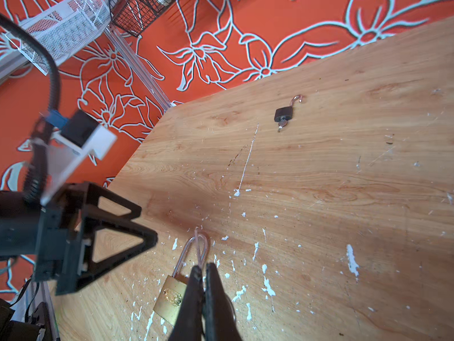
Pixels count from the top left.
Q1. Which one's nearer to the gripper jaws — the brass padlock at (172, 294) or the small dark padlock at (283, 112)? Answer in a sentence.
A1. The closer one is the brass padlock.

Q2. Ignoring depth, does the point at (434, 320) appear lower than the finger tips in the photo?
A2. Yes.

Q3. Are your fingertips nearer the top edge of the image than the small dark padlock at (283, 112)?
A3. No.

